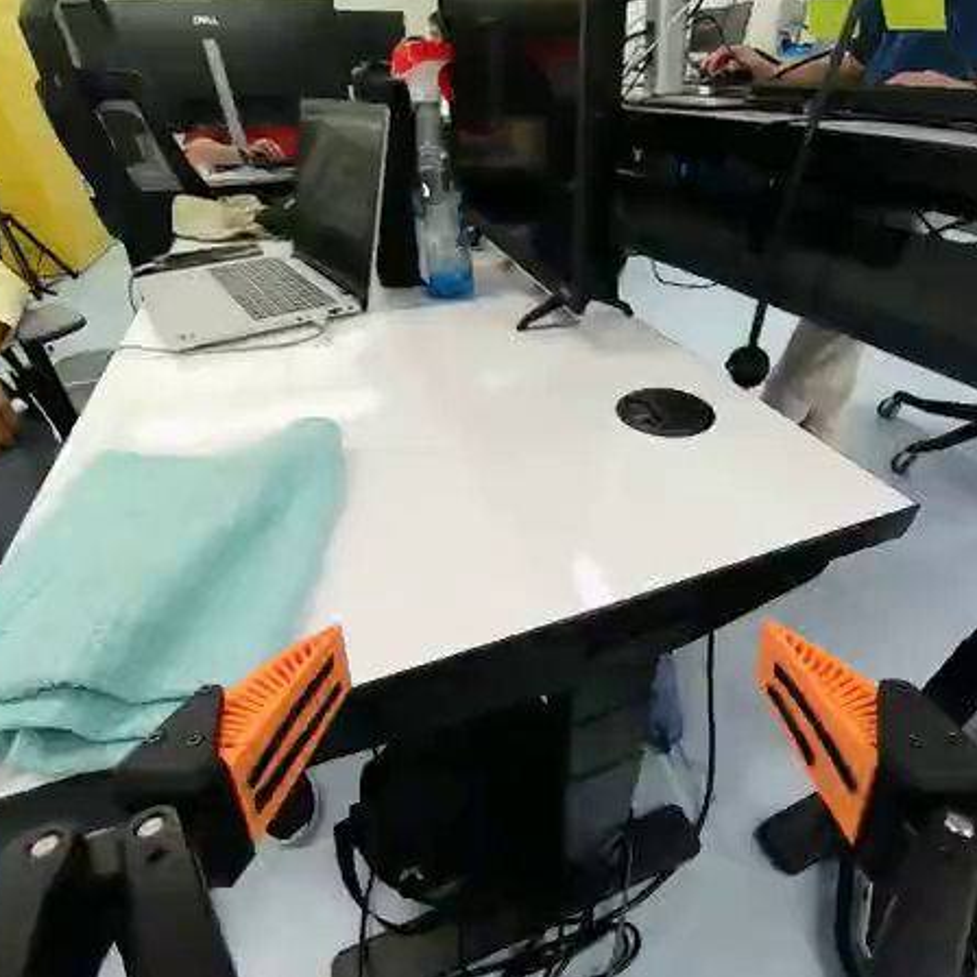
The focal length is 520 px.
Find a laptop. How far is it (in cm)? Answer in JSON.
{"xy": [223, 302], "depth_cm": 67.6}
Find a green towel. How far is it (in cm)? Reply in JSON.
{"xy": [164, 579], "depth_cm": 27.5}
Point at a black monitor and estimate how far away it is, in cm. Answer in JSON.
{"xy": [537, 44], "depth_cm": 48.5}
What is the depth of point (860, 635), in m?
1.226
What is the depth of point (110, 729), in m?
0.227
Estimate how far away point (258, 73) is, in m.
2.973
